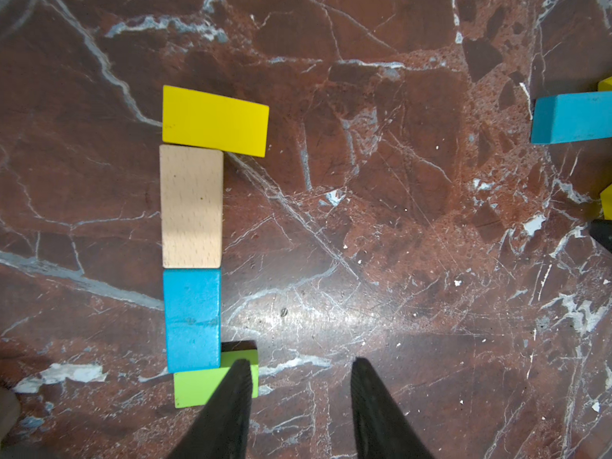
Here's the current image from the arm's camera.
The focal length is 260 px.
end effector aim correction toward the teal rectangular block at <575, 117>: right: 188 mm, up: 68 mm
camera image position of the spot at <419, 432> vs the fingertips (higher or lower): lower
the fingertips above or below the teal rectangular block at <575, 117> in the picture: below
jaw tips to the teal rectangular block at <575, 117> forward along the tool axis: 129 mm
